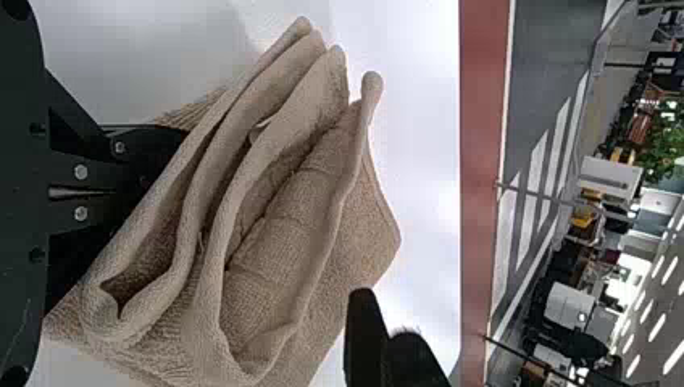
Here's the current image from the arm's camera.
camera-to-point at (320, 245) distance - 21 cm
